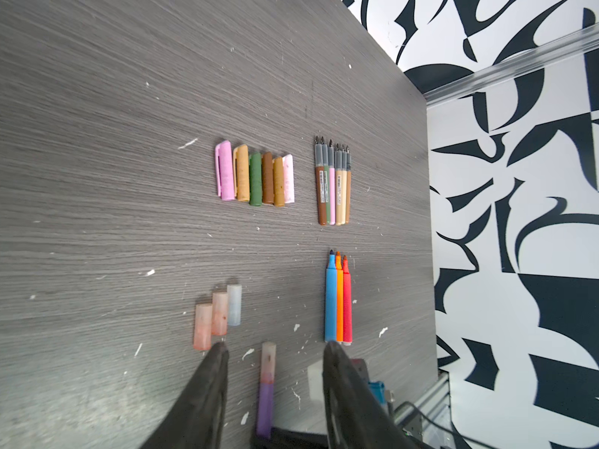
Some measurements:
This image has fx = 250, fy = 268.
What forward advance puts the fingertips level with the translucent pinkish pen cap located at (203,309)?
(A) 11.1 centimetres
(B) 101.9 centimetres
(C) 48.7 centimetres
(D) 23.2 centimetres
A
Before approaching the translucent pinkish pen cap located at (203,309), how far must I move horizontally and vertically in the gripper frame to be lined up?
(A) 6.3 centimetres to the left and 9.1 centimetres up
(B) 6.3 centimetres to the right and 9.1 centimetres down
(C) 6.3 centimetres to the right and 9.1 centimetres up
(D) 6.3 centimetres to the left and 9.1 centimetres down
D
